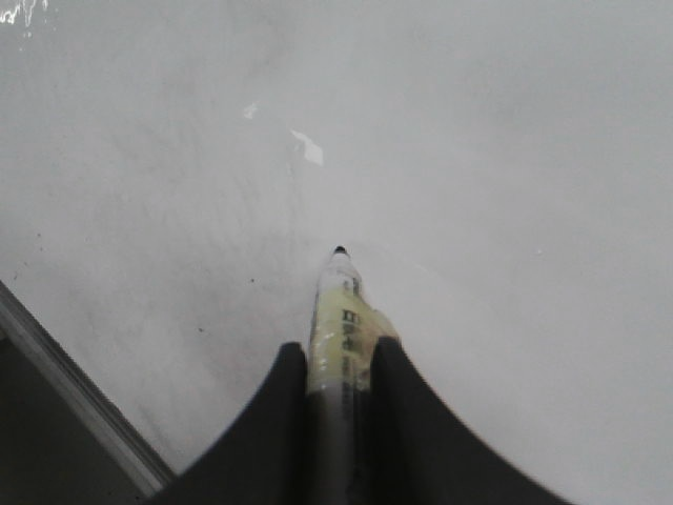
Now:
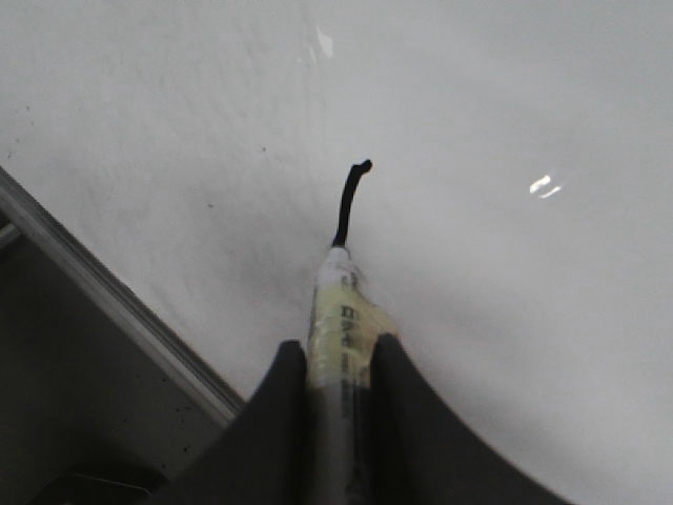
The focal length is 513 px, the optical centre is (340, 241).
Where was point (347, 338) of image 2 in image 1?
moved
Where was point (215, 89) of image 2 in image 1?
[212, 226]
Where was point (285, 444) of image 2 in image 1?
on the gripper
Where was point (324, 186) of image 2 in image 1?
[307, 315]
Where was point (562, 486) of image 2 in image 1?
out of view
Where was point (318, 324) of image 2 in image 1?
moved
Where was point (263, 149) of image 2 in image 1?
[253, 280]
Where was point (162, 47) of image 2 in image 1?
[167, 189]
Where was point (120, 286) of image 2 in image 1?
[108, 406]
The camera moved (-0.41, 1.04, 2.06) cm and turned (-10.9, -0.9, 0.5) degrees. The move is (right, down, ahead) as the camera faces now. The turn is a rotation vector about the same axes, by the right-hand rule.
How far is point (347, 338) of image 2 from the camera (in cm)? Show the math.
Same point in image 1: it moved, so can't triangulate
Depth by eye ≈ 11.0 cm
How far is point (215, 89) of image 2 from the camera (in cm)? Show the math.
Same point in image 1: (212, 226)
Lens distortion: small
With the camera's turn undone = (212, 226) rotated by (10.9, 0.9, -0.5) degrees = (217, 128)
Disparity in y = 128 - 89 = 39 px
Pixels from centre = 128 - 241 = -113 px
Depth = (focal length × move down - pixels from centre × move ahead) / disparity = (513 × 1.04 - (-113) × 2.06) / 39 = (533.52 - (-232.78)) / 39 = 766.3 / 39 = 19.6 cm
